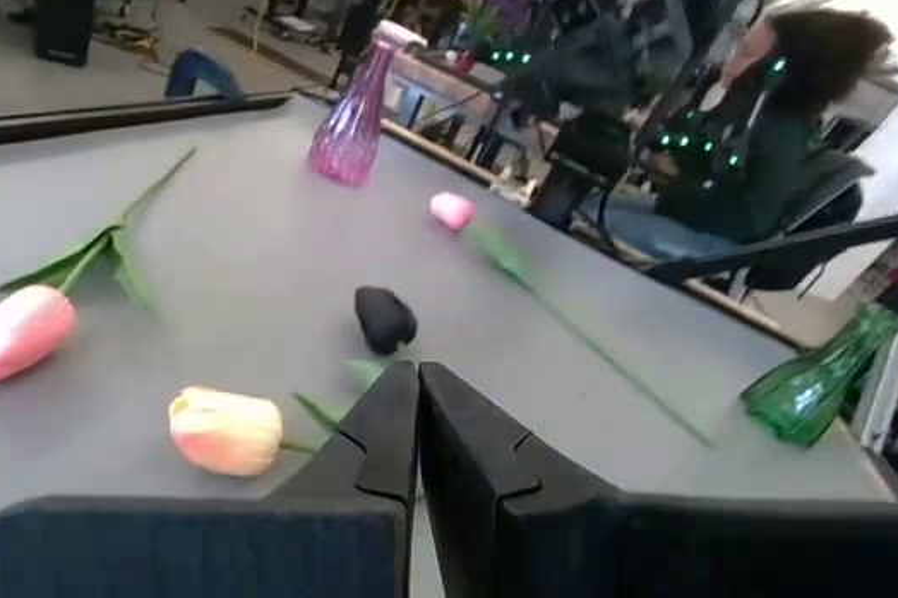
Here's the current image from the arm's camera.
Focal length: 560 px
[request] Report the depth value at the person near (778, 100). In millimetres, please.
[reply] The camera is 1416 mm from the person near (778, 100).
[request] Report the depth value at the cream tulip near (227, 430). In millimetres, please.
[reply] The camera is 227 mm from the cream tulip near (227, 430).
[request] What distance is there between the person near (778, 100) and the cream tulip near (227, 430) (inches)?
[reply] It's about 67.7 in.
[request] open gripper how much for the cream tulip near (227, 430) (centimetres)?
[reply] 3.3 cm wide.
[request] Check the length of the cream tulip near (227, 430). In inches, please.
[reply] It measures roughly 1.8 in.
